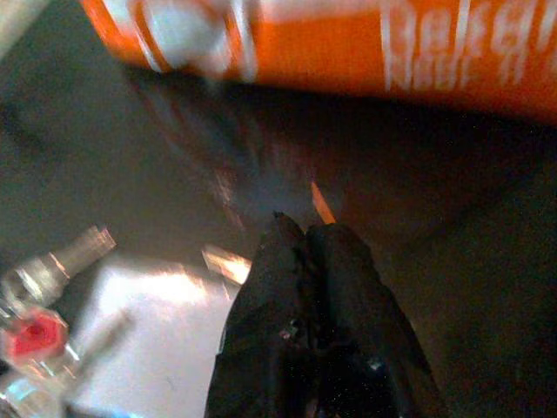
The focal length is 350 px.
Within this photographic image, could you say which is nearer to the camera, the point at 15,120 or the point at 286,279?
the point at 286,279

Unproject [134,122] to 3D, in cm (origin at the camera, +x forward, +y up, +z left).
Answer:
(18.6, 4.4, 7.6)

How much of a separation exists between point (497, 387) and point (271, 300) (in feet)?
0.376

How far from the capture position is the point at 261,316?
0.063 metres

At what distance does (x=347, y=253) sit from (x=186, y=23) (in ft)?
0.397

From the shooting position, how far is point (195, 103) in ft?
0.619

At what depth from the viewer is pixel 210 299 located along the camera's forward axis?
0.464 feet

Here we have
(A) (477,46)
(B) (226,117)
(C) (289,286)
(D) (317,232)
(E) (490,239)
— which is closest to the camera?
(C) (289,286)

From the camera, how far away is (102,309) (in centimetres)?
14.0

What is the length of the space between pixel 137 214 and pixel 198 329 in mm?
62

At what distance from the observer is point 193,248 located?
0.153 metres

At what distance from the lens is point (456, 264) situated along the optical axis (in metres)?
0.148

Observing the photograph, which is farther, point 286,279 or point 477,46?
point 477,46

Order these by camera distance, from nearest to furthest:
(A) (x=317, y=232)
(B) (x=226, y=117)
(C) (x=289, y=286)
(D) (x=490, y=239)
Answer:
(C) (x=289, y=286) < (A) (x=317, y=232) < (D) (x=490, y=239) < (B) (x=226, y=117)

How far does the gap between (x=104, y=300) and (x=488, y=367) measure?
151mm

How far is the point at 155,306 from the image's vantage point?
14.0 cm

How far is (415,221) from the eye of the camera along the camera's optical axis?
0.156 meters

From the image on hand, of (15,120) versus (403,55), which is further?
(15,120)

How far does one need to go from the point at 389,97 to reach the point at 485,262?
0.264 ft

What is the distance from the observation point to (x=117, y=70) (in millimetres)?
201

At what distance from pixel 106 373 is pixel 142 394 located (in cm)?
1.6

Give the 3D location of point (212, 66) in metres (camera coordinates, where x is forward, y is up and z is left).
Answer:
(0.162, 0.064, 0.030)

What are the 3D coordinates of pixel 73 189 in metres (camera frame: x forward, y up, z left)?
(0.170, 0.008, 0.099)
